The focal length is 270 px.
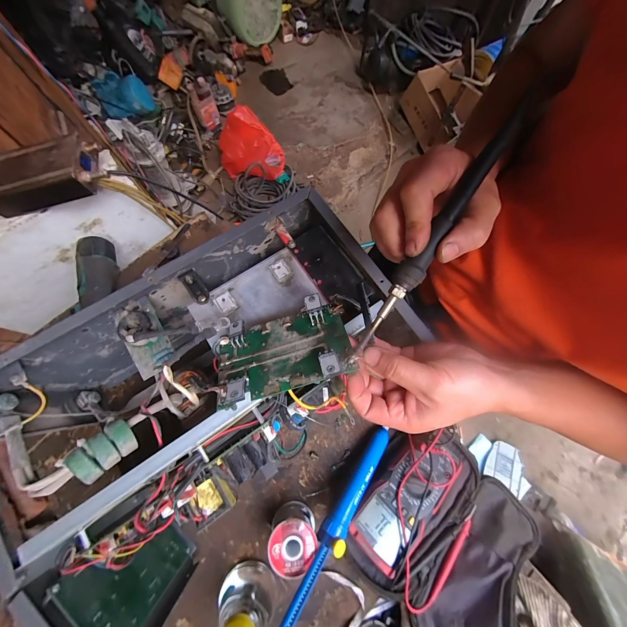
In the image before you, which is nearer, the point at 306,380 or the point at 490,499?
the point at 306,380

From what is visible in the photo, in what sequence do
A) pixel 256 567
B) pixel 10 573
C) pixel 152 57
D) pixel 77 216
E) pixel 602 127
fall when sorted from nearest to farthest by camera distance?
pixel 602 127 → pixel 10 573 → pixel 256 567 → pixel 77 216 → pixel 152 57

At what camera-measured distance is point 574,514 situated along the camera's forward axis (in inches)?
45.55

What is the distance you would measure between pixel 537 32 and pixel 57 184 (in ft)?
1.998

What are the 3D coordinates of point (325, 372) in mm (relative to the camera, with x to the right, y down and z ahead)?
(10, 48, 221)

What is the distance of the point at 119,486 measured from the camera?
0.241m

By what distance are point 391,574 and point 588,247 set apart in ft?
1.392

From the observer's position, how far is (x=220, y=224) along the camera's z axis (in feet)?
1.773

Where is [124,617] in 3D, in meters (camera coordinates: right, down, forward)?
(-0.179, 0.287, 0.255)

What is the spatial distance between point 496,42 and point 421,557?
219.0cm

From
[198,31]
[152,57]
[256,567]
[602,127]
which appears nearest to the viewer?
[602,127]

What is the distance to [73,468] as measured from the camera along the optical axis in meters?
0.252

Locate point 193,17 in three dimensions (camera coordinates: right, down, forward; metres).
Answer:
(-0.730, -1.801, 1.648)

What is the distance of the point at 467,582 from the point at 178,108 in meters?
2.206

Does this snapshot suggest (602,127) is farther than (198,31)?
No

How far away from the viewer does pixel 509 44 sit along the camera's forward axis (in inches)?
34.56

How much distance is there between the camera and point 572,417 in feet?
0.788

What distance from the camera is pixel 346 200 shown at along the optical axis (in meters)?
1.517

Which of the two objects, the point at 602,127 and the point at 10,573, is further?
the point at 10,573

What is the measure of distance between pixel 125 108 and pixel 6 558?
1.724 meters

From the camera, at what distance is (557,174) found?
235 mm

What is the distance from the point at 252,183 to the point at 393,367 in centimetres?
146.0

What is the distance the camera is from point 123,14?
1335 mm
